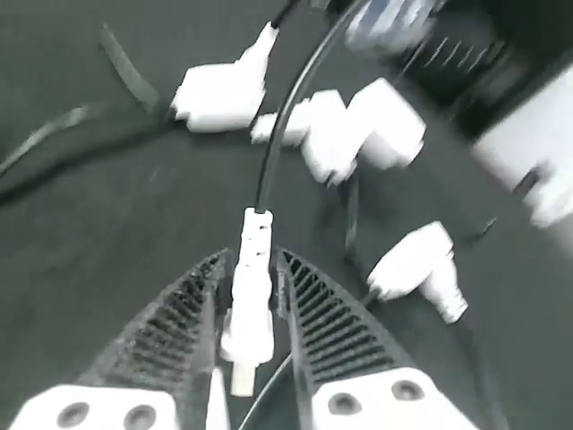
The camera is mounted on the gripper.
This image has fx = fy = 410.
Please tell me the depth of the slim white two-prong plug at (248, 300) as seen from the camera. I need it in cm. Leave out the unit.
11.9
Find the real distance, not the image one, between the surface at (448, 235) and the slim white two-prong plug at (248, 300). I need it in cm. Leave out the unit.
23.7
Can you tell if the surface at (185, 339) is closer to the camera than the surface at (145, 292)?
Yes
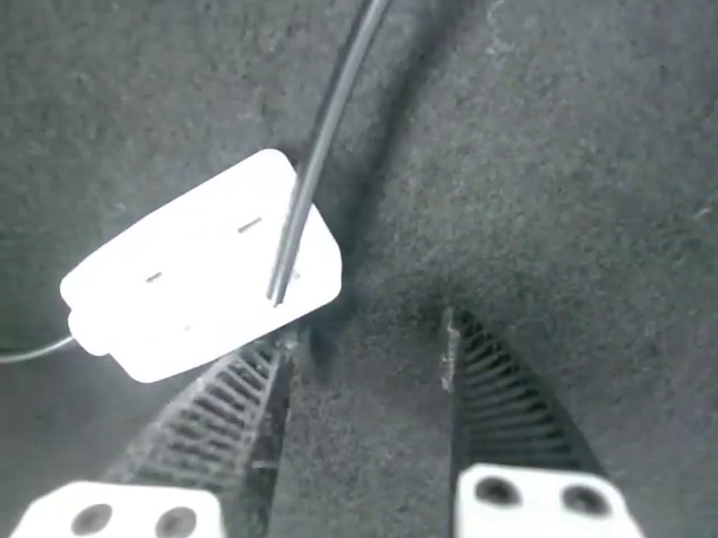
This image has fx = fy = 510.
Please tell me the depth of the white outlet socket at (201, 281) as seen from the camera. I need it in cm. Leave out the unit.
10.9
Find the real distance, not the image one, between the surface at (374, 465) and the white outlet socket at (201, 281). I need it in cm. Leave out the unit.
6.3
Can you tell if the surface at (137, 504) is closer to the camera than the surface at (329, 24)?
Yes
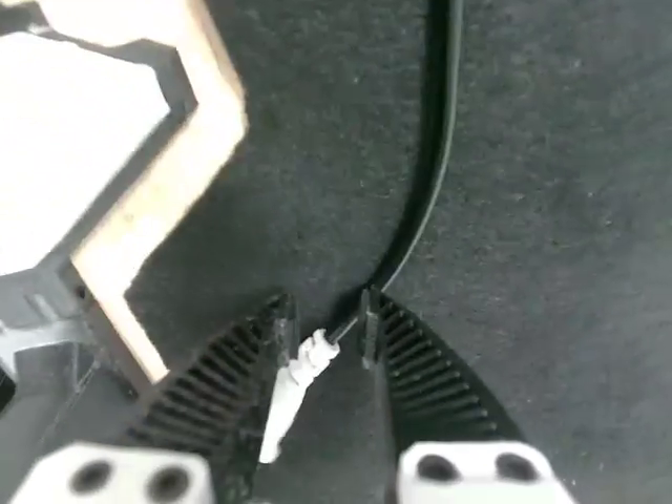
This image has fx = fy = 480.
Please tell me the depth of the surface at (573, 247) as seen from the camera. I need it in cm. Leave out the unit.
11.8
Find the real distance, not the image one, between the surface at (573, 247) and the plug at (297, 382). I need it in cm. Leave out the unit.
8.0
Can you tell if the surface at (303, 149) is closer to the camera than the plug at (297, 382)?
Yes
